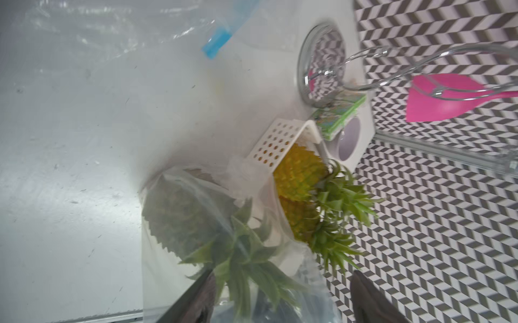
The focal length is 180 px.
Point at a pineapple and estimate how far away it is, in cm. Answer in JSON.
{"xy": [301, 169], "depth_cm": 30.6}
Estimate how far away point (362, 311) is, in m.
0.076
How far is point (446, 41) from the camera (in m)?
0.377
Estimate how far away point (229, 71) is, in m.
0.284
